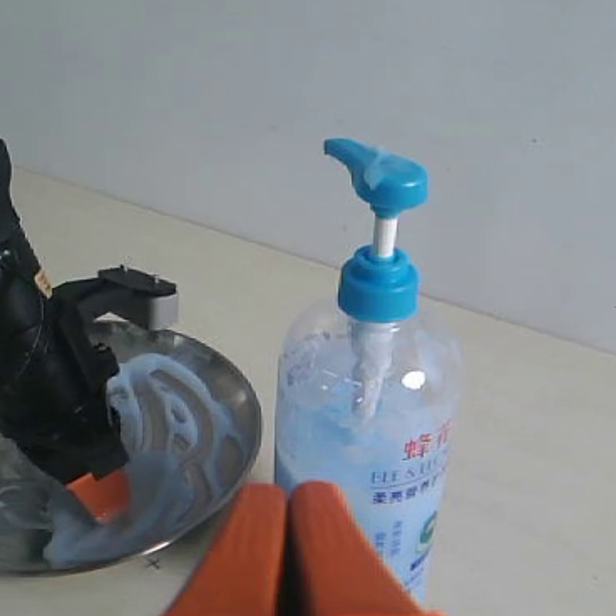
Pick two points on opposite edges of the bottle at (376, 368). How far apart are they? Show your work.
Real span ≈ 8.4 cm
Endpoints: (282, 351), (457, 383)
Span in pixels = √((457 - 282)² + (383 - 351)²) = 178 px
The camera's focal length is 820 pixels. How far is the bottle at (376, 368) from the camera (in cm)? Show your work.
Distance = focal length · real span / span in pixels = 820 · 8.4 / 178 = 38.7 cm
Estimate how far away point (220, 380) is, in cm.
63.9
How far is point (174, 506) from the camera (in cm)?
53.5
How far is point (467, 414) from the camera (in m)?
0.629
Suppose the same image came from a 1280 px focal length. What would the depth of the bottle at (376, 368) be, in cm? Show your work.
Distance = focal length · real span / span in pixels = 1280 · 8.4 / 178 = 60.4 cm
